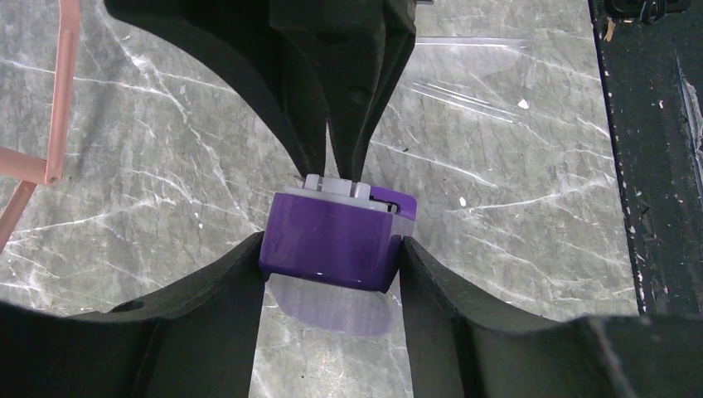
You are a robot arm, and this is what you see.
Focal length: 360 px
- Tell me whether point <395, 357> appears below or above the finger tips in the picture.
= below
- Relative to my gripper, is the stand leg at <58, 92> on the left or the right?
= left
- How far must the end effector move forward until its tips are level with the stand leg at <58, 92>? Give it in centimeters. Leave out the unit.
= 12.9
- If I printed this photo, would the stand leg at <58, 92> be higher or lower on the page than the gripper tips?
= higher
